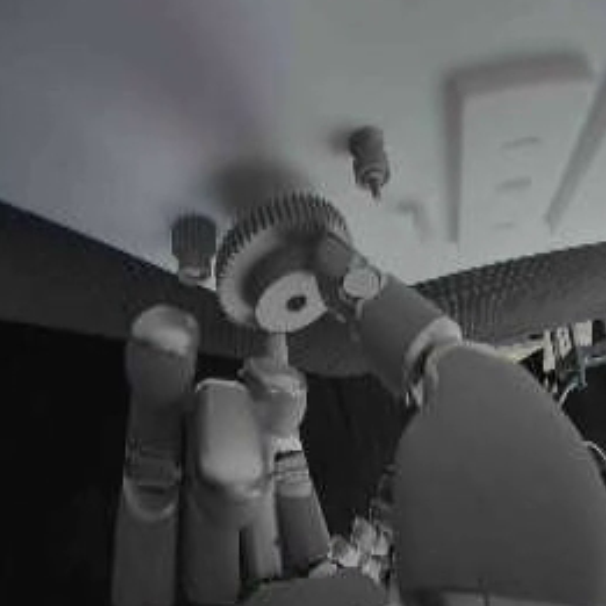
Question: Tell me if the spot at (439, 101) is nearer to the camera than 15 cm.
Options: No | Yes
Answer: Yes

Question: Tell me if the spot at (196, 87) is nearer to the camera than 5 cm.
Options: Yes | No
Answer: No

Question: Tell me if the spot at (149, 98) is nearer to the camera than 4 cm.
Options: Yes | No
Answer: No

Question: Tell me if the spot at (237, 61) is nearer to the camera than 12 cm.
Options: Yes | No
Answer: Yes

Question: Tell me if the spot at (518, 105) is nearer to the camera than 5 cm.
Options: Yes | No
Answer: No

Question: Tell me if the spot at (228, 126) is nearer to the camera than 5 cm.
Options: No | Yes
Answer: No

